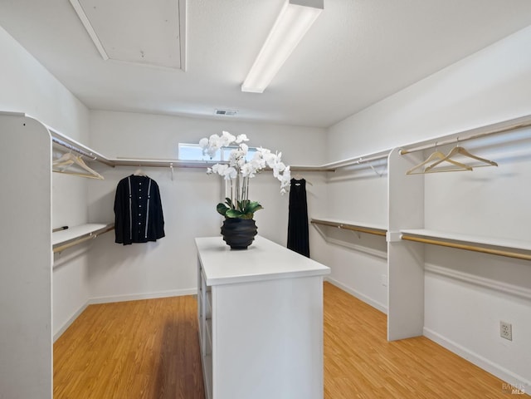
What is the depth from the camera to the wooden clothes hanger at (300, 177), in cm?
430.1
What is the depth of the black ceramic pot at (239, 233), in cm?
190.2
